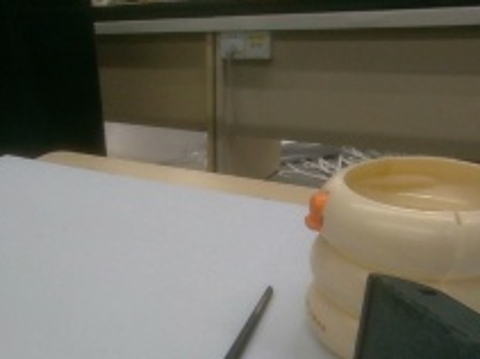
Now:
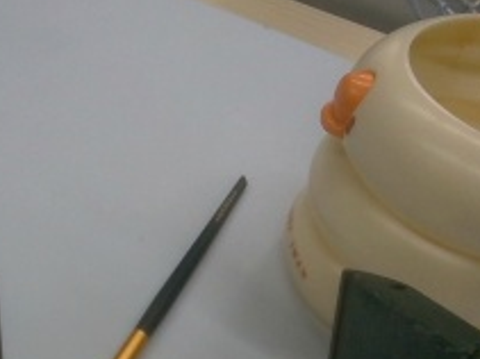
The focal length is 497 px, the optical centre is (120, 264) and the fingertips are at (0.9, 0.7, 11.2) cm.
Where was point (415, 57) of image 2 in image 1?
[352, 184]
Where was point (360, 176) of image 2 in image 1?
[337, 248]
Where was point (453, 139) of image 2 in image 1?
[386, 215]
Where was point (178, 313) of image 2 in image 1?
out of view
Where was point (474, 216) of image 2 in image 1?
[407, 252]
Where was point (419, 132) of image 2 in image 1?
[364, 216]
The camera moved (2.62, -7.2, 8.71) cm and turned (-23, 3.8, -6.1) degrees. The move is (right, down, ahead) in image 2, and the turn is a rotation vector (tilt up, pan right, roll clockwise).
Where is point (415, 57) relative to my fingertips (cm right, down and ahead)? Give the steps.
Match in image 1: (352, 184)
Lens distortion: small
Without the rotation = (352, 184) rotated by (23, -3.8, 6.1) degrees = (363, -12)
Disparity in y = -12 − 57 = -69 px
Pixels from centre = -12 − 264 = -276 px
Depth = (focal length × move down − pixels from centre × move ahead) / disparity = (497 × (-7.2) − (-276) × 8.71) / (-69) = (-3578.4 − (-2403.96)) / (-69) = -1174.44 / (-69) = 17.0 cm
Right of the camera ≈ 10.2 cm
Down from the camera ≈ -7.2 cm
From the fingertips = (right, down, depth) − fingertips = (10.2, -7.2, 17.0) − (0.9, 0.7, 11.2) = (9.3, -7.9, 5.8) cm
Between the fingers? no
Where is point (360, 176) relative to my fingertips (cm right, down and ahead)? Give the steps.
Match in image 1: (337, 248)
Lens distortion: small
Without the rotation = (337, 248) rotated by (23, -3.8, 6.1) degrees = (327, 62)
Disparity in y = 62 − 176 = -114 px
Pixels from centre = 62 − 264 = -202 px
Depth = (focal length × move down − pixels from centre × move ahead) / disparity = (497 × (-7.2) − (-202) × 8.71) / (-114) = (-3578.4 − (-1759.42)) / (-114) = -1818.98 / (-114) = 16.0 cm
Right of the camera = (x − centre x) × depth / focal length = (360 − 120) × 16.0 / 497 = 7.7 cm
Down from the camera = (y − centre y) × depth / focal length = (176 − 264) × 16.0 / 497 = -2.8 cm
From the fingertips = (right, down, depth) − fingertips = (7.7, -2.8, 16.0) − (0.9, 0.7, 11.2) = (6.8, -3.5, 4.8) cm
Between the fingers? no
